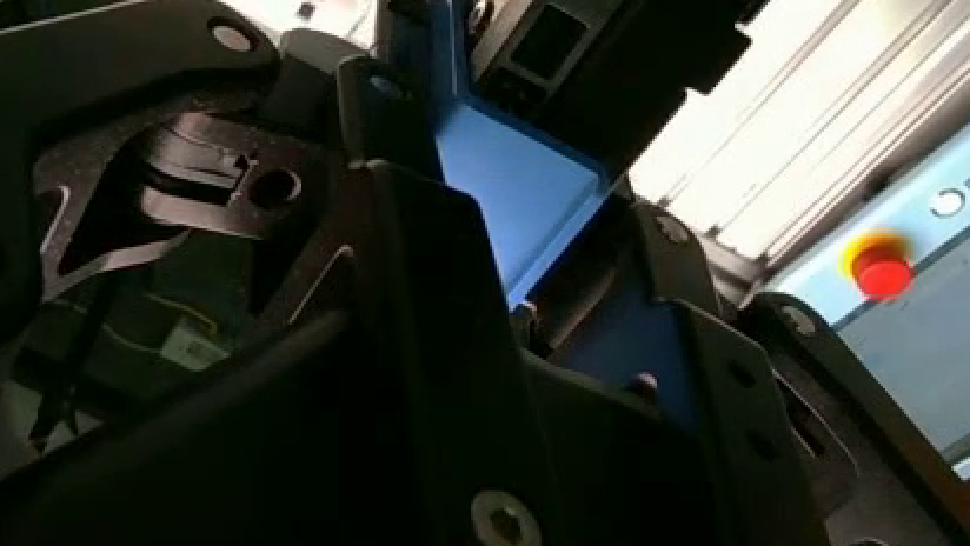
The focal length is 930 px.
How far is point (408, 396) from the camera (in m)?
0.07
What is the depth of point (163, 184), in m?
0.11
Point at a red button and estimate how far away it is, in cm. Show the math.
Position in the image: (881, 274)
Endpoints: (870, 248), (895, 298)
Size in the image = √((895 − 870)² + (298 − 248)²) = 56 px
Actual size ≈ 3.1 cm
Depth = focal length × actual size / size in the image = 930 × 3.1 / 56 = 51.5 cm
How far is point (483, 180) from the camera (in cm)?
13.0
